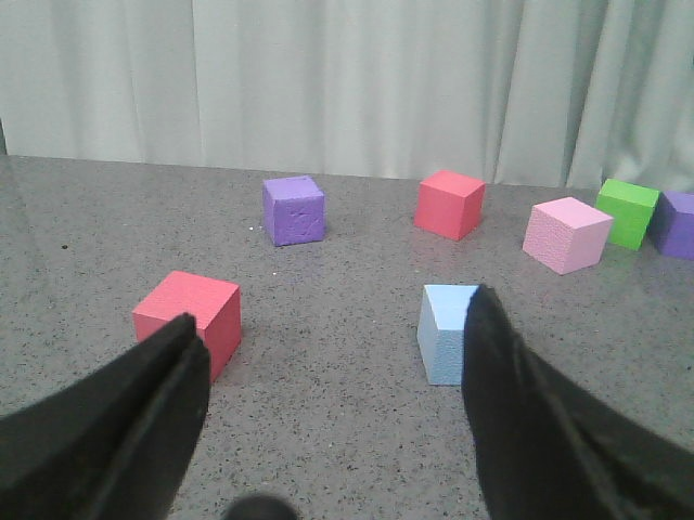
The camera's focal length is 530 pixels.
> Is the separation between the point at 321,273 and the camera under 1 m? (Y/N)
Y
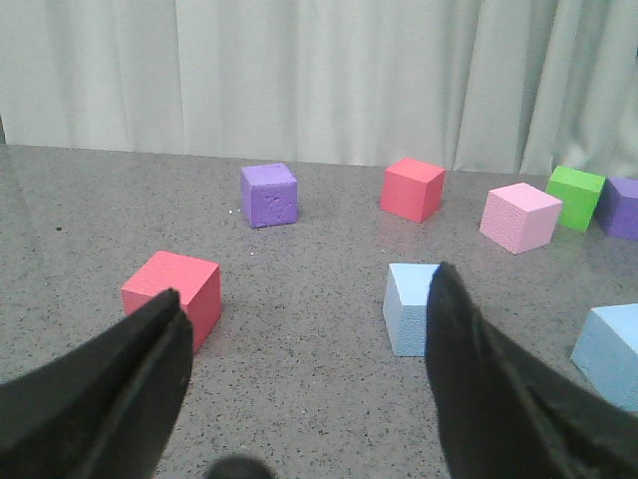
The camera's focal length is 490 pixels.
> Is the separation between the point at 496,94 and the camera under 0.46 m? (Y/N)
N
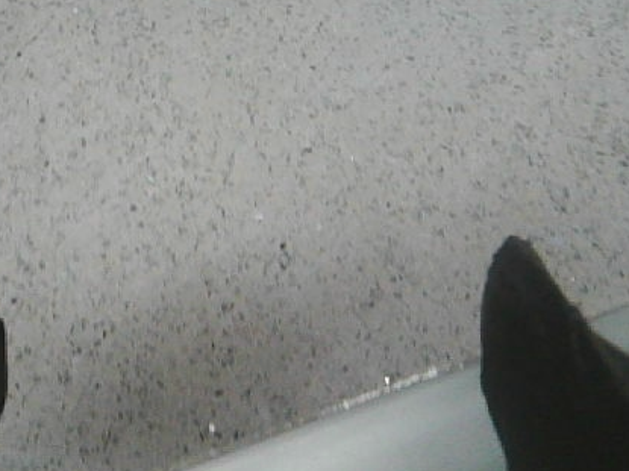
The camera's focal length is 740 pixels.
> Is the separation between the point at 423,177 and the camera under 0.14 m? (Y/N)
N
